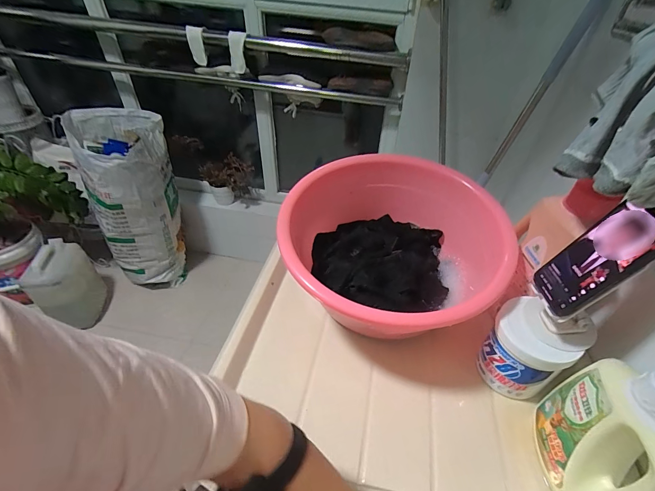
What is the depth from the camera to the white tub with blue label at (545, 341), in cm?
49.4
